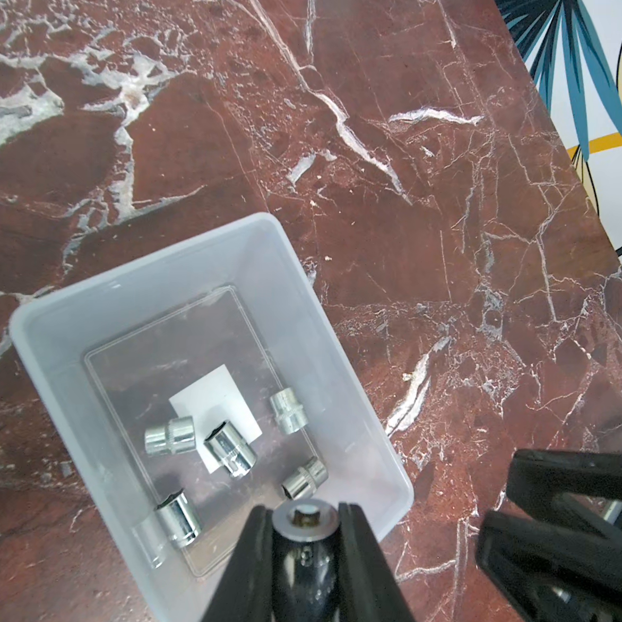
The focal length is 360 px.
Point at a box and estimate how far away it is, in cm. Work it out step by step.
Location: (46, 353)
Endpoints: (84, 483), (343, 350)
Size in pixels = sqrt((343 - 84)^2 + (483 - 350)^2) = 291 px
Real size ≈ 11.0 cm
Depth = focal length * real size / size in pixels = 360 * 11.0 / 291 = 13.6 cm
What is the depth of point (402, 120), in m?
0.321
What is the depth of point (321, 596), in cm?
6.6
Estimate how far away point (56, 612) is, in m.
0.162
